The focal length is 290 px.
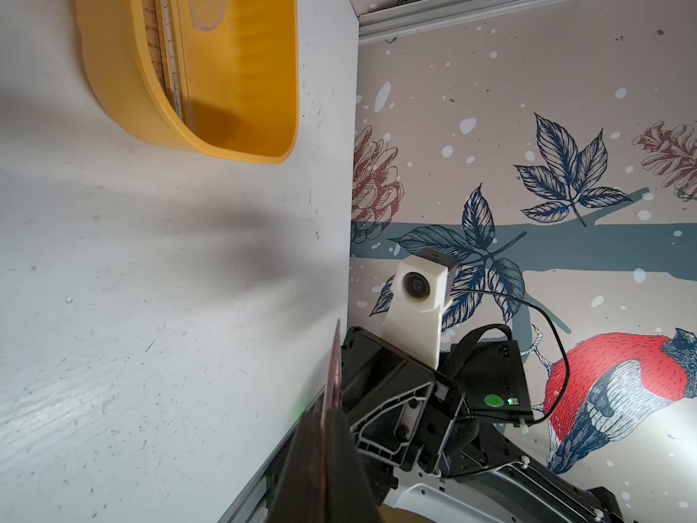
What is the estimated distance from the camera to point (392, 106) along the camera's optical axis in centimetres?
70.3

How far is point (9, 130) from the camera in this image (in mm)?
130

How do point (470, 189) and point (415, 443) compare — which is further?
point (470, 189)

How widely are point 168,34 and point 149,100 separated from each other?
0.340 ft

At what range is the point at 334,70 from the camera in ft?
1.706

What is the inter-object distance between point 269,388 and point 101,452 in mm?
213

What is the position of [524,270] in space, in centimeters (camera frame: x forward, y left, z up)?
(65.8, -36.9, -1.8)

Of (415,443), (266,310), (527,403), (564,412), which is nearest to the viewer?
(415,443)

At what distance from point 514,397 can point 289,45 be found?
345 mm

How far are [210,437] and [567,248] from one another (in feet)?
2.288

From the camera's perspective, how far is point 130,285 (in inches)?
7.65

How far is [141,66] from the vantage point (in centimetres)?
13.3

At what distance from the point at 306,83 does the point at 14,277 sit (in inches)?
15.75

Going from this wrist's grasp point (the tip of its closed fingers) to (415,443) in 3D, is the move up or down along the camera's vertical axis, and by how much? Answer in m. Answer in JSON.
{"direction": "down", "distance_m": 0.074}

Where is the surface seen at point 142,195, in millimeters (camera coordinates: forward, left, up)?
(198, 148, 44)

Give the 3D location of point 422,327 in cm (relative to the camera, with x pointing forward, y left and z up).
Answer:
(21.8, -5.2, -4.4)

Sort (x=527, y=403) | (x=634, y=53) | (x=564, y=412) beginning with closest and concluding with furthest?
1. (x=527, y=403)
2. (x=634, y=53)
3. (x=564, y=412)

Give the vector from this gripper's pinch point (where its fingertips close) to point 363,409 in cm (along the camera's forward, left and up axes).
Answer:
(9.5, -1.7, -4.0)

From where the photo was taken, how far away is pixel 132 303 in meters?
0.197

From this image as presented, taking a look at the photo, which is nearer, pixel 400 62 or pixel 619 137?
pixel 619 137

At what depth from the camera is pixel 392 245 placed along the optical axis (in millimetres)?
740

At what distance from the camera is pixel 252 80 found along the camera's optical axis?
10.76 inches

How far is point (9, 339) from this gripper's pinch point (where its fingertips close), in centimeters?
17.1

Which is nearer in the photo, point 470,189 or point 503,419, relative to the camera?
point 503,419

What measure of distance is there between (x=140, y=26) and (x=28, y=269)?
0.429 ft

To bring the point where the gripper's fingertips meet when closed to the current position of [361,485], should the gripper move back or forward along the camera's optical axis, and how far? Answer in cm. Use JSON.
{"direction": "back", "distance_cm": 3.0}

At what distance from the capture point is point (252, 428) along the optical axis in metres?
0.352
